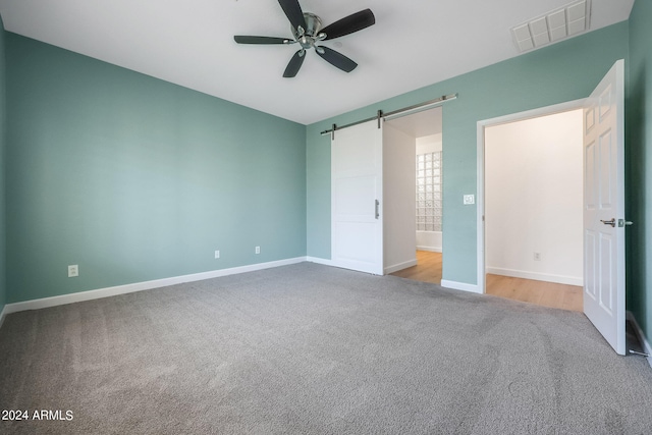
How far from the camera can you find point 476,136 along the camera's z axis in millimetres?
3184

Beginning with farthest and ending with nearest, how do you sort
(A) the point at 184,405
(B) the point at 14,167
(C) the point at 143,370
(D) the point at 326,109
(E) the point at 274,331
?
(D) the point at 326,109, (B) the point at 14,167, (E) the point at 274,331, (C) the point at 143,370, (A) the point at 184,405

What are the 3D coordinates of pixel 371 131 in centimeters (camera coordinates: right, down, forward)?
(74, -139, 425)

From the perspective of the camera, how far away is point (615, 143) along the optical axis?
180 centimetres

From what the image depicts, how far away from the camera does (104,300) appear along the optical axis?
2.92m

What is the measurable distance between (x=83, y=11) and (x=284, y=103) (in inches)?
94.8

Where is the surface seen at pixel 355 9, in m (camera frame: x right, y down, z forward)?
(0.24, -1.75, 2.21)

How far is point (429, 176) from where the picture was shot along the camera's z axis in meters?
6.86

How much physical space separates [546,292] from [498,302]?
0.91 m

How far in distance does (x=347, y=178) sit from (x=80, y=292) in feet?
12.5

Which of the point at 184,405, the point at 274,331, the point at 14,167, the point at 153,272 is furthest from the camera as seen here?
the point at 153,272

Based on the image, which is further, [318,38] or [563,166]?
[563,166]

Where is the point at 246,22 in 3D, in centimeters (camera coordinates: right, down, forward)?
(-72, -176, 237)

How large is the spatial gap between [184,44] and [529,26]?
3.32m

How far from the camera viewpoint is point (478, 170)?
316 centimetres

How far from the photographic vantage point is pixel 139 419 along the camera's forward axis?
122 cm

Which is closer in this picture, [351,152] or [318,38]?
[318,38]

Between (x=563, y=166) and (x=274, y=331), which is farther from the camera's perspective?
(x=563, y=166)

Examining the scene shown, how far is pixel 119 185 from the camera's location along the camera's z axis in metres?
3.12

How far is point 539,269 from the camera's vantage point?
382cm

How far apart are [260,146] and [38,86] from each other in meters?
2.58

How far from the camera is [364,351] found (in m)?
1.82

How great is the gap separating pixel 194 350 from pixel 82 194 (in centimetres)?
237
